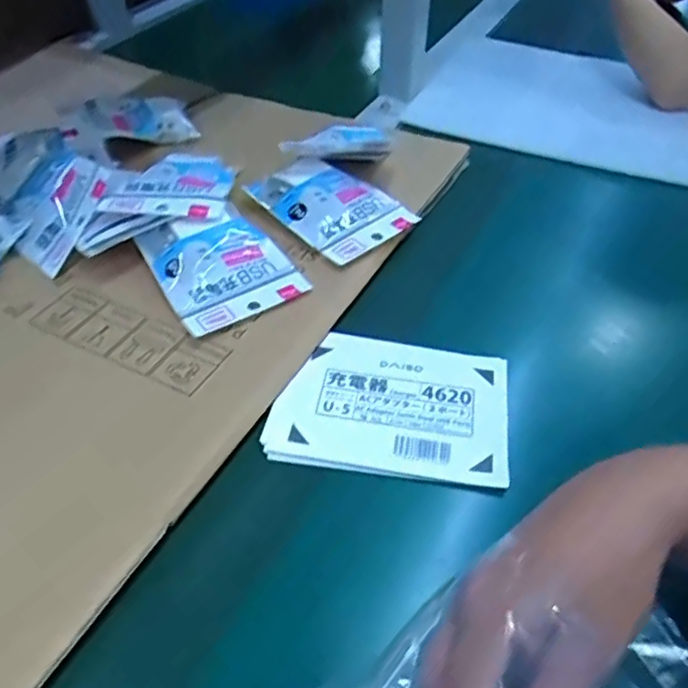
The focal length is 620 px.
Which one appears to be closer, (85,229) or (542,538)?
(542,538)

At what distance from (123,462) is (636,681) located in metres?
0.381

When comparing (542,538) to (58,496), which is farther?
(58,496)

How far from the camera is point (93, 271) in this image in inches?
19.91

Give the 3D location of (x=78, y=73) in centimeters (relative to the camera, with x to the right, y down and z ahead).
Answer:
(-32.1, -32.7, 74.9)

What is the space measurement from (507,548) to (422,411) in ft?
0.485

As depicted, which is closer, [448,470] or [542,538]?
[542,538]

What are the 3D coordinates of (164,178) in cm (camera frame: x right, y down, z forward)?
(-15.1, -13.9, 52.1)

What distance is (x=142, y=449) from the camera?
50.2cm

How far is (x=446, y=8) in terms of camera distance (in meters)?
1.582

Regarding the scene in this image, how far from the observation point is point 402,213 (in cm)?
54.0

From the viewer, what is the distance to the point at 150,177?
52.4 cm

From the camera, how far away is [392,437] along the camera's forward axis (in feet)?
1.298

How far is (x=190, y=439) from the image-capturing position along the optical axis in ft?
1.663

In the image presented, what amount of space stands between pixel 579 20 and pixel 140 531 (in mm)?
822

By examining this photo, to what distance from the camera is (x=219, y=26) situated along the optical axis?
49.15 inches

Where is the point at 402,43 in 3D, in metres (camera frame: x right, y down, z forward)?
(0.066, -0.336, 0.693)

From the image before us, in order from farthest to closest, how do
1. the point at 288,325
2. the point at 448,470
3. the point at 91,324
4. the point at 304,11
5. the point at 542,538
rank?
the point at 304,11, the point at 288,325, the point at 91,324, the point at 448,470, the point at 542,538

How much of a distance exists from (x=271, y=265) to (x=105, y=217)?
13.5 cm

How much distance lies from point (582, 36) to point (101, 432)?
0.778m

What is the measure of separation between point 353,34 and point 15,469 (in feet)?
3.480

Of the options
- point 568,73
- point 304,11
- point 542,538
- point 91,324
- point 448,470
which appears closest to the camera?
point 542,538

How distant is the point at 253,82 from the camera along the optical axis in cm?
133.4
